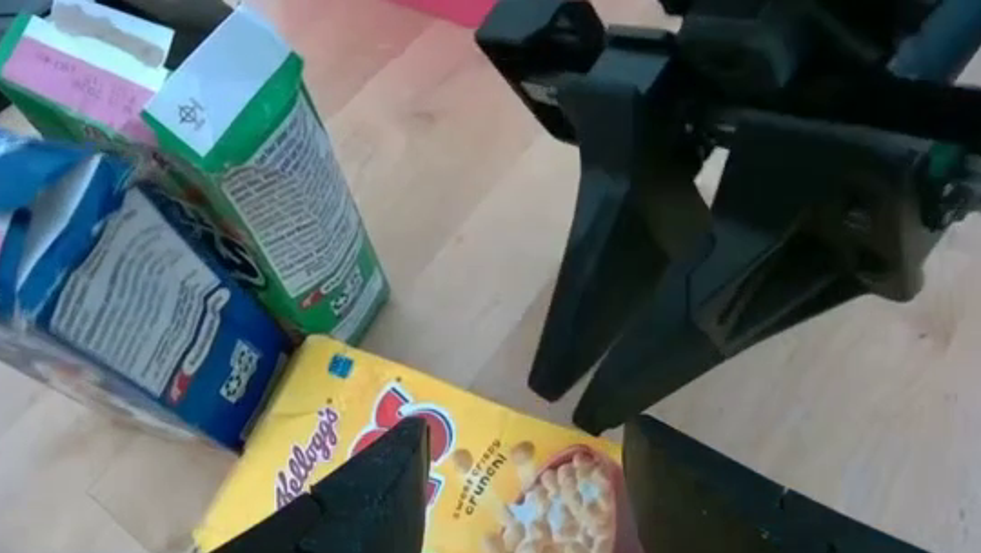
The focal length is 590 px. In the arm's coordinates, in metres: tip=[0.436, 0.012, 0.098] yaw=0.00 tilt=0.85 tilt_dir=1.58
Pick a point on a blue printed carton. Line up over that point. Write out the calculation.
Blue printed carton: pixel (46, 261)
Where the gripper would land: (508, 505)
Gap right in the picture ≈ -0.096 m
Gap up in the picture ≈ 0.035 m
Picture right, in the arm's axes = (cos(yaw), sin(yaw)) = (cos(0.00), sin(0.00)) = (1.000, 0.000)
Picture up, in the arm's axes = (-sin(yaw), cos(yaw)) = (0.000, 1.000)
Move = gap right * picture right + gap up * picture up = -0.096 * (1.000, 0.000) + 0.035 * (0.000, 1.000) = (-0.096, 0.035) m
Goal = tip + move = (0.436, 0.012) + (-0.096, 0.035) = (0.340, 0.047) m
Length of the move = sqrt((-0.096)^2 + 0.035^2) = 0.102 m
Lined up before moving (within 0.02 m)? 0.102 >= 0.02, so no
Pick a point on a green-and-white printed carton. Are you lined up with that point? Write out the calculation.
Green-and-white printed carton: pixel (231, 117)
Where the gripper would land: (508, 505)
Gap right in the picture ≈ -0.063 m
Gap up in the picture ≈ 0.070 m
Picture right, in the arm's axes = (cos(yaw), sin(yaw)) = (cos(0.00), sin(0.00)) = (1.000, 0.000)
Picture up, in the arm's axes = (-sin(yaw), cos(yaw)) = (0.000, 1.000)
Move = gap right * picture right + gap up * picture up = -0.063 * (1.000, 0.000) + 0.070 * (0.000, 1.000) = (-0.063, 0.070) m
Goal = tip + move = (0.436, 0.012) + (-0.063, 0.070) = (0.373, 0.082) m
Length of the move = sqrt((-0.063)^2 + 0.070^2) = 0.094 m
Lined up (within 0.02 m)? 0.094 >= 0.02, so no
